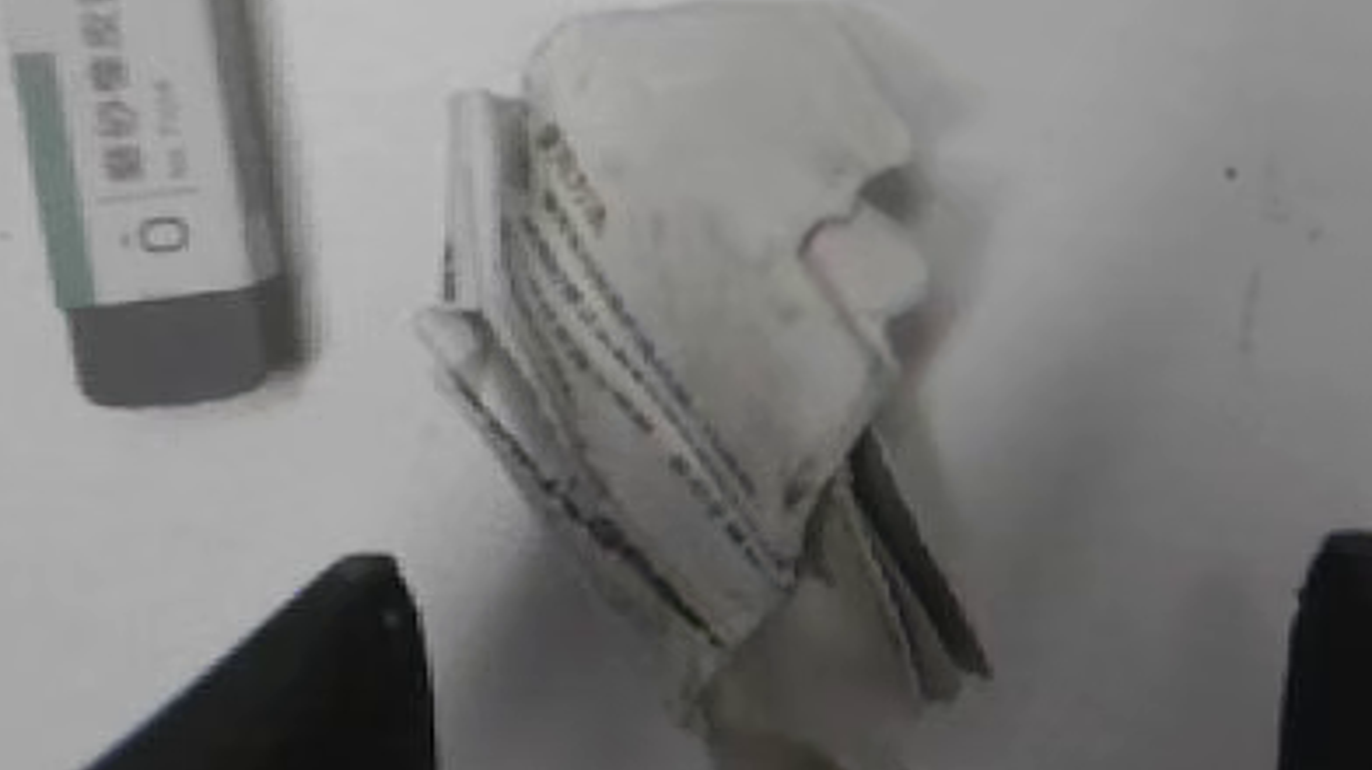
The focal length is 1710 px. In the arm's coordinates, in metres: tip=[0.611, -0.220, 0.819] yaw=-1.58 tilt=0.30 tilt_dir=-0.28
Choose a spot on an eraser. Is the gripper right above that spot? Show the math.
Eraser: at (113, 201)
Where the gripper would land: (838, 573)
Error right in the picture ≈ -0.057 m
Error up in the picture ≈ 0.033 m
Picture right, in the arm's axes = (cos(yaw), sin(yaw)) = (cos(-1.58), sin(-1.58)) = (-0.009, -1.000)
Picture up, in the arm's axes = (-sin(yaw), cos(yaw)) = (1.000, -0.009)
Move = error right · picture right + error up · picture up = -0.057 · (-0.009, -1.000) + 0.033 · (1.000, -0.009) = (0.034, 0.057) m
Goal = tip + move = (0.611, -0.220) + (0.034, 0.057) = (0.645, -0.163) m
Length of the move = √(0.034² + 0.057²) = 0.066 m
Lined up (within 0.02 m)? 0.066 ≥ 0.02, so no
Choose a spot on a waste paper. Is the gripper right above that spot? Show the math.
Waste paper: at (726, 428)
Where the gripper would land: (838, 573)
Error right in the picture ≈ -0.010 m
Error up in the picture ≈ 0.014 m
Picture right, in the arm's axes = (cos(yaw), sin(yaw)) = (cos(-1.58), sin(-1.58)) = (-0.009, -1.000)
Picture up, in the arm's axes = (-sin(yaw), cos(yaw)) = (1.000, -0.009)
Move = error right · picture right + error up · picture up = -0.010 · (-0.009, -1.000) + 0.014 · (1.000, -0.009) = (0.014, 0.010) m
Goal = tip + move = (0.611, -0.220) + (0.014, 0.010) = (0.625, -0.210) m
Length of the move = √(0.014² + 0.010²) = 0.017 m
Lined up (within 0.02 m)? 0.017 < 0.02, so yes
